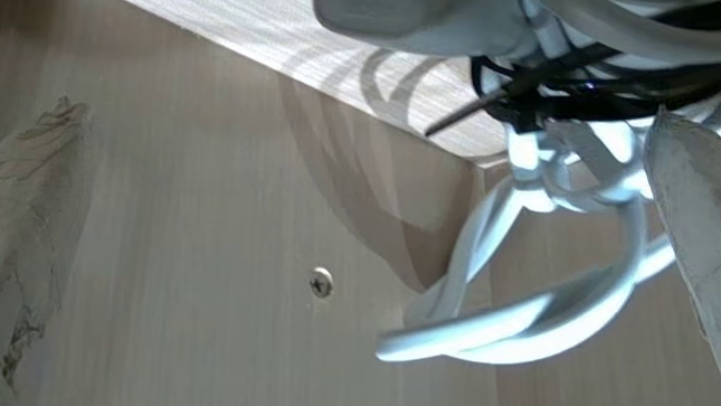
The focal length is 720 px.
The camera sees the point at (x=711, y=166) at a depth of 4.1 in.
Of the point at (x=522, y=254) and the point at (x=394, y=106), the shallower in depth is the point at (x=394, y=106).
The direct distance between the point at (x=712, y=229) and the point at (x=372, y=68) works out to 4.3 in.
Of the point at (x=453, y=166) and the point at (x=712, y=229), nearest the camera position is the point at (x=712, y=229).
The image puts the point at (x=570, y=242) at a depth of 9.9 in.
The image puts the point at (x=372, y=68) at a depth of 7.5 in.
